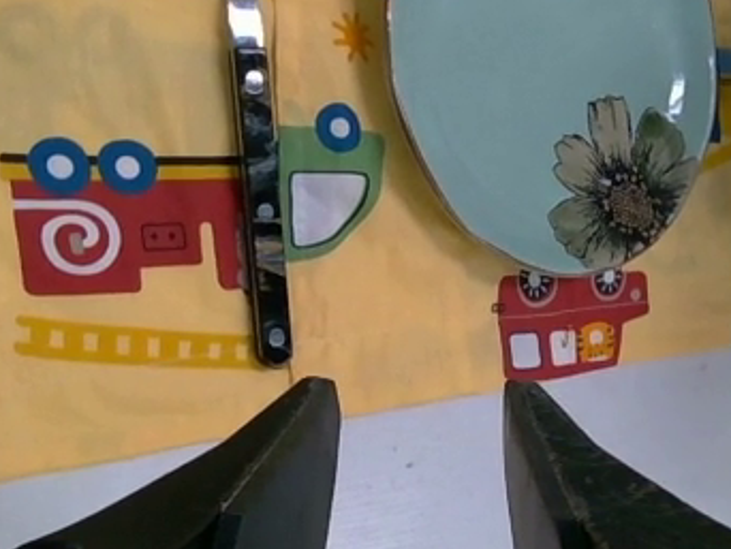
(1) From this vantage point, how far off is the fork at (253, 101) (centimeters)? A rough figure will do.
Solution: Approx. 30cm.
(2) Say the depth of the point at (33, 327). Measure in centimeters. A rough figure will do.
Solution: Approx. 28cm.
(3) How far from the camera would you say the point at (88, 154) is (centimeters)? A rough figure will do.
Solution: Approx. 28cm.
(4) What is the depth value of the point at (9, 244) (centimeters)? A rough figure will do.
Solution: Approx. 27cm.
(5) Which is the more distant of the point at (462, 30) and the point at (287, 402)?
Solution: The point at (462, 30).
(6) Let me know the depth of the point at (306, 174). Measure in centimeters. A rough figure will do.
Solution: Approx. 32cm.
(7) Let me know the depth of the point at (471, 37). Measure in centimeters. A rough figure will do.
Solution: Approx. 35cm.
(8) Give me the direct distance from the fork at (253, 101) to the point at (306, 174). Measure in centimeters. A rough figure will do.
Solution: Approx. 3cm.
